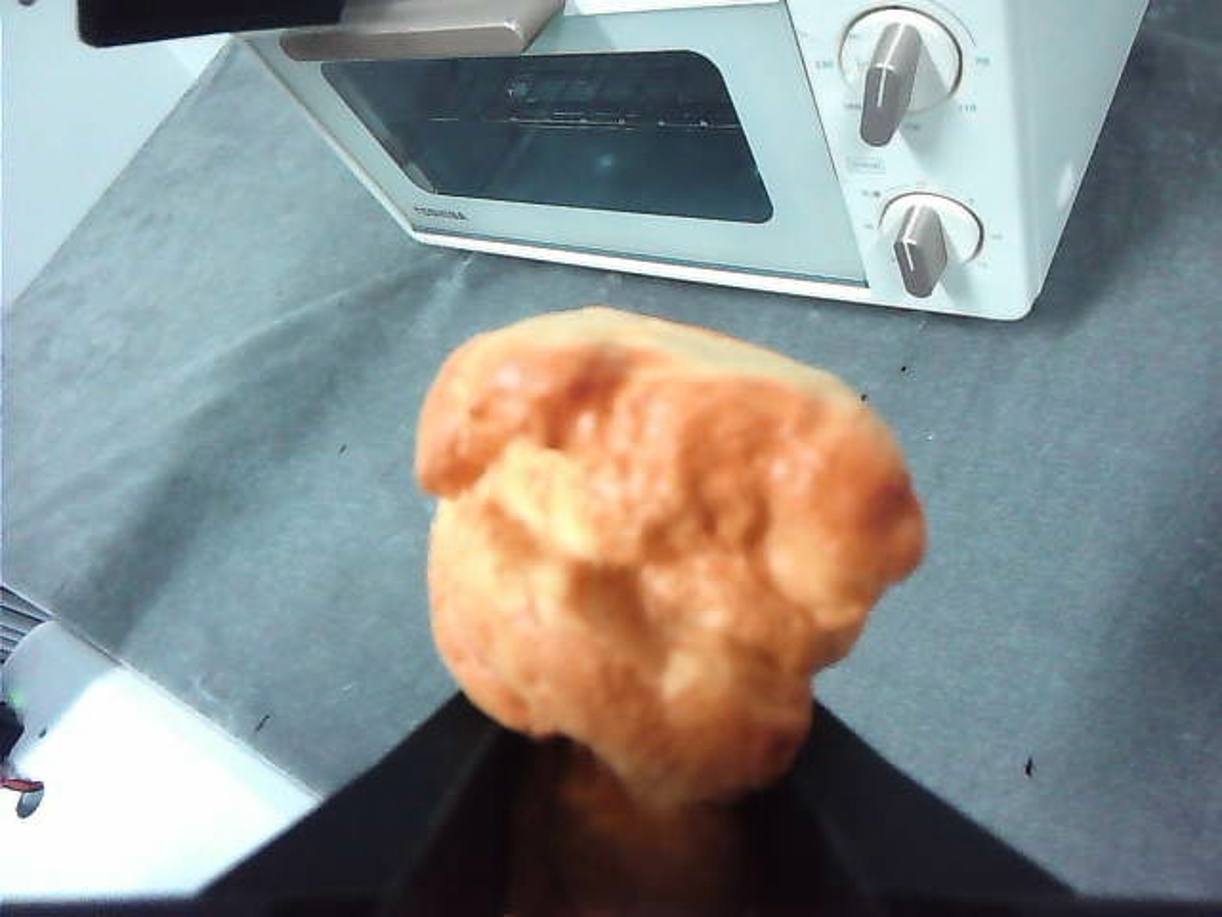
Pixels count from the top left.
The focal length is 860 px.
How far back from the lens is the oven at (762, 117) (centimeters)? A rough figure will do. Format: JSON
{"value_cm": 31}
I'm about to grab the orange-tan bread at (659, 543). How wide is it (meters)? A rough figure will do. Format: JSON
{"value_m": 0.05}
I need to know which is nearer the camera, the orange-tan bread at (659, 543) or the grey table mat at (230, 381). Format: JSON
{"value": "orange-tan bread"}
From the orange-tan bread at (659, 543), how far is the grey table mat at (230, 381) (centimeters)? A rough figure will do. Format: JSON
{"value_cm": 59}
